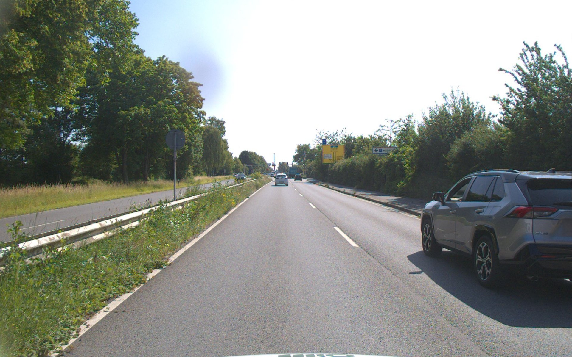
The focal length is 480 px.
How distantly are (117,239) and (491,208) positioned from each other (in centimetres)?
576

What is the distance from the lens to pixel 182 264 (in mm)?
8288

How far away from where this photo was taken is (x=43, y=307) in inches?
172

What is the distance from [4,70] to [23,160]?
36339mm

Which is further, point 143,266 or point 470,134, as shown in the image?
point 470,134

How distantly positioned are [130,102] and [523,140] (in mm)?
46677

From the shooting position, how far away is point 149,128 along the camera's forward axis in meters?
55.2

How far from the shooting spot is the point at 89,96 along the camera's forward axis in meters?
55.1

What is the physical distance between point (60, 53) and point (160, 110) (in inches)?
1309

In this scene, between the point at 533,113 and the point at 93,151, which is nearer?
the point at 533,113

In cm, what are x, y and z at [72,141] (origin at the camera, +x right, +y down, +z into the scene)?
(-2522, -377, 5571)

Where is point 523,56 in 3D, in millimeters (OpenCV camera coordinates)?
(7908, -3848, 16336)

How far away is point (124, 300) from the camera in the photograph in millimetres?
5954

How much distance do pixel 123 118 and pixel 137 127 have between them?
2.06 m

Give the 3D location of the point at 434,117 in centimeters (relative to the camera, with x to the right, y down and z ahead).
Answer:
(782, -302, 2617)

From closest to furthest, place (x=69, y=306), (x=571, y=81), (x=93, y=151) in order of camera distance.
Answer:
(x=69, y=306)
(x=571, y=81)
(x=93, y=151)

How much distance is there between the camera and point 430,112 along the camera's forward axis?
26.0 meters

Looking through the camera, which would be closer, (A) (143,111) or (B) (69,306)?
(B) (69,306)

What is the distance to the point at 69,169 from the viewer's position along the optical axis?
61.4 m

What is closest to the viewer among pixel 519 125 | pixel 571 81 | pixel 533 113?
pixel 571 81

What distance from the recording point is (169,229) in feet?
33.4

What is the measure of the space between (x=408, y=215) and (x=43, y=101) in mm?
20502

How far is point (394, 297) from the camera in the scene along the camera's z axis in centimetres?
636
